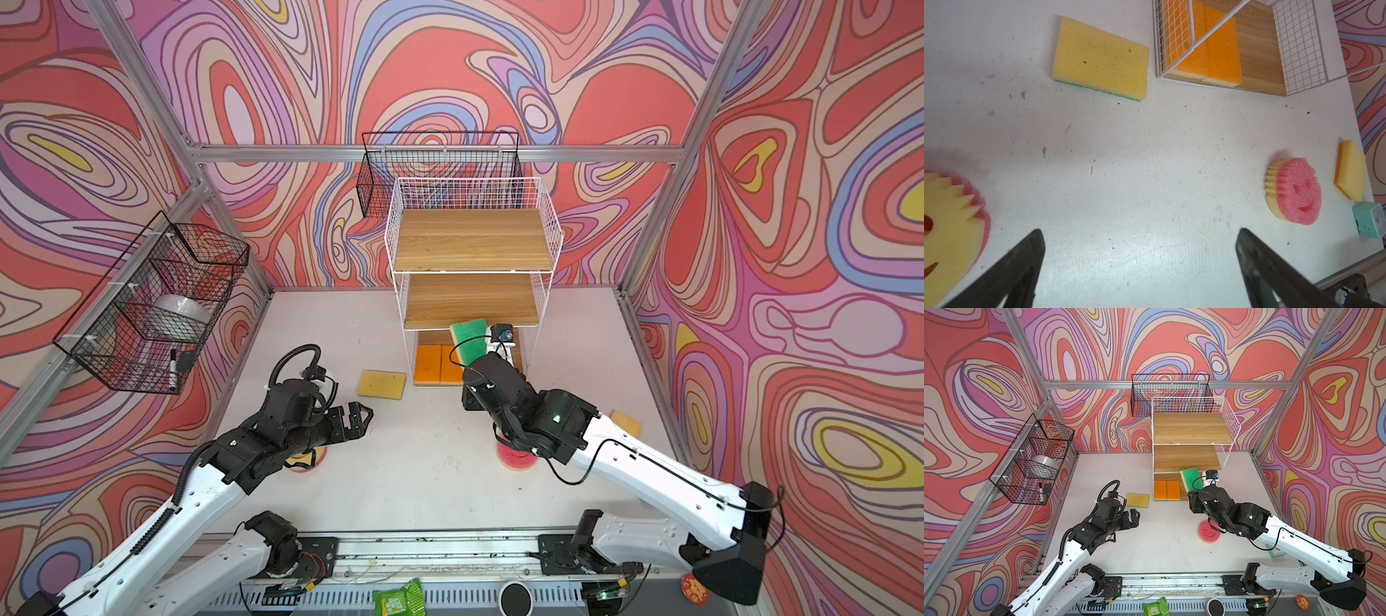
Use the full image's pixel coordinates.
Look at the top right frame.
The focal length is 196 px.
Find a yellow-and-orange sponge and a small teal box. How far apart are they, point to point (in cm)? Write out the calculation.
Yellow-and-orange sponge: at (1350, 173), depth ≈ 44.3 cm
Small teal box: at (1371, 220), depth ≈ 43.0 cm
Offset across the image ≈ 9.9 cm
Depth offset = 44.3 - 43.0 = 1.3 cm
Straight-line distance = sqrt(offset across the image^2 + depth offset^2) = sqrt(9.9^2 + 1.3^2) = 10.0 cm
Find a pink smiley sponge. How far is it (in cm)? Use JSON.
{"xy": [1294, 191], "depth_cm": 32.3}
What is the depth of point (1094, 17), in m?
0.271
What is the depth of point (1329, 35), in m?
0.559
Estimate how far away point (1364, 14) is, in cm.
57.7
